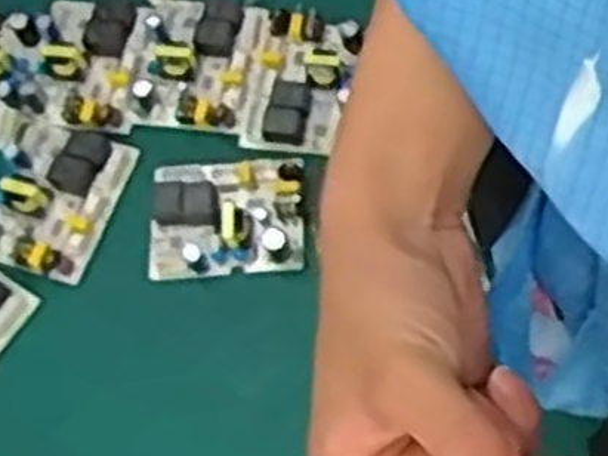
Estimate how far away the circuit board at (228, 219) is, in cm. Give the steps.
Edge pixels: (150, 220), (307, 219)
Physical span ~ 8.2 cm
Span in pixels = sqrt((307 - 150)**2 + (220 - 219)**2) = 157 px
Focal length ~ 1160 px
Depth = focal length * physical span / span in pixels = 1160 * 8.2 / 157 = 60.6 cm
